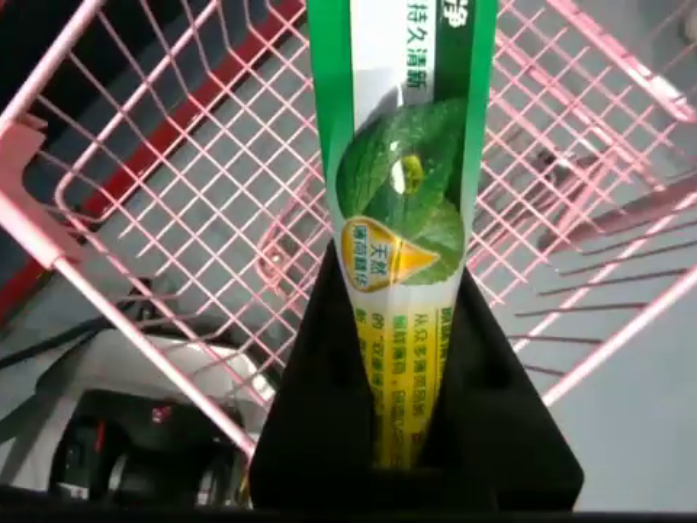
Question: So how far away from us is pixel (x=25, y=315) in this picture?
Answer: 101.0 cm.

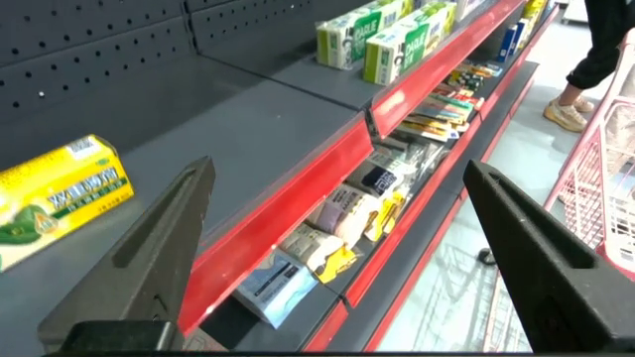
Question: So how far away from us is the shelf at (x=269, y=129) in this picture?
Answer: 33.6 cm.

